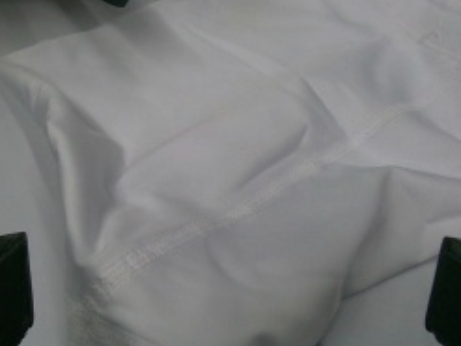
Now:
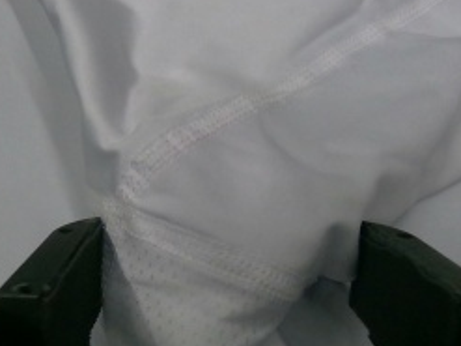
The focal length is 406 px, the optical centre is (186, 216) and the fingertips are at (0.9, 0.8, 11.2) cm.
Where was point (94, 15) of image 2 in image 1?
[86, 152]
